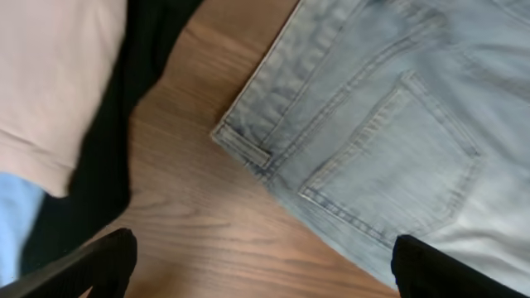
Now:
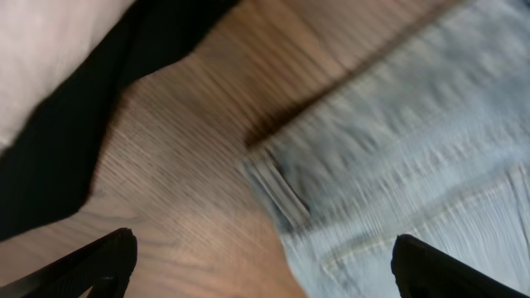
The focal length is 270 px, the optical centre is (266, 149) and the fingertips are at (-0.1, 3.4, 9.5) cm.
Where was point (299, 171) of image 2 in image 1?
[251, 128]
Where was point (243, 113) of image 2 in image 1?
[208, 104]
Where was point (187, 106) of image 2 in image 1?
[171, 112]
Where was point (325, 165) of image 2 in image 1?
[268, 119]
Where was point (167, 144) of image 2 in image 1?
[167, 141]
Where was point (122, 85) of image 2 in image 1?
[127, 111]
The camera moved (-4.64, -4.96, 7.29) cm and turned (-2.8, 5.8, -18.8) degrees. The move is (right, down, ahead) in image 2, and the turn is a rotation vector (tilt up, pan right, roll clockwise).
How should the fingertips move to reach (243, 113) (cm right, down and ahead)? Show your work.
Match in image 1: (208, 104)
Lens distortion: small
Corrected for the turn = (208, 104) rotated by (2.8, -5.8, 18.8) degrees = (199, 68)
Shift in y = 68 - 113 = -45 px
Pixels from centre = 68 - 149 = -81 px
Depth = (focal length * move down - pixels from centre * move ahead) / shift = (270 * (-4.96) - (-81) * 7.29) / (-45) = (-1339.2 - (-590.49)) / (-45) = -748.71 / (-45) = 16.6 cm
Right of the camera = (x - centre x) * depth / focal length = (243 - 266) * 16.6 / 270 = -1.4 cm
Down from the camera = (y - centre y) * depth / focal length = (113 - 149) * 16.6 / 270 = -2.2 cm
From the fingertips = (right, down, depth) - fingertips = (-1.4, -2.2, 16.6) - (-0.1, 3.4, 9.5) = (-1.3, -5.6, 7.1) cm
If I closed now, would that point be between the fingertips? no
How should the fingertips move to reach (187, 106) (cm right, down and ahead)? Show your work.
Match in image 1: (171, 112)
Lens distortion: small
Corrected for the turn = (171, 112) rotated by (2.8, -5.8, 18.8) degrees = (159, 62)
Shift in y = 62 - 106 = -44 px
Pixels from centre = 62 - 149 = -87 px
Depth = (focal length * move down - pixels from centre * move ahead) / shift = (270 * (-4.96) - (-87) * 7.29) / (-44) = (-1339.2 - (-634.23)) / (-44) = -704.97 / (-44) = 16.0 cm
Right of the camera = (x - centre x) * depth / focal length = (187 - 266) * 16.0 / 270 = -4.7 cm
Down from the camera = (y - centre y) * depth / focal length = (106 - 149) * 16.0 / 270 = -2.5 cm
From the fingertips = (right, down, depth) - fingertips = (-4.7, -2.5, 16.0) - (-0.1, 3.4, 9.5) = (-4.6, -5.9, 6.5) cm
If I closed now, would that point be between the fingertips? no
